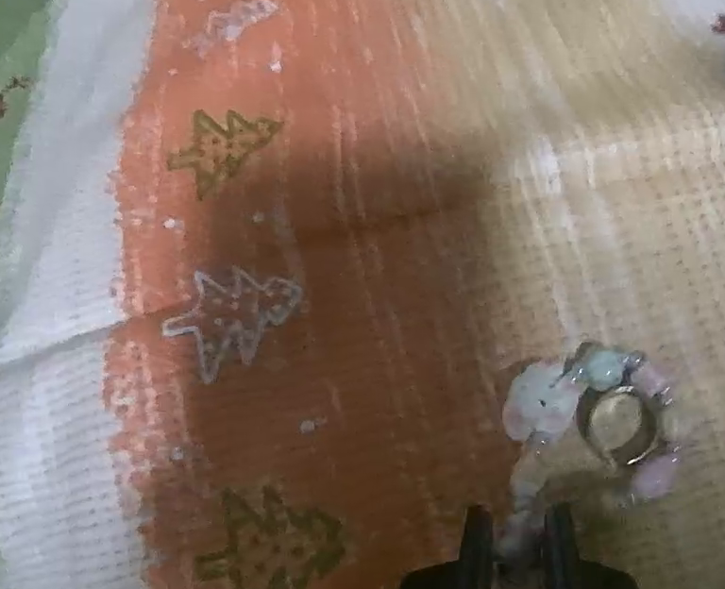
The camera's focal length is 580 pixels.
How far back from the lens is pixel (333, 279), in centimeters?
16.2 cm.
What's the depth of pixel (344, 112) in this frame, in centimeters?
18.7 cm.
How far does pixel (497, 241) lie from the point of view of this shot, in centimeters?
15.6 cm.
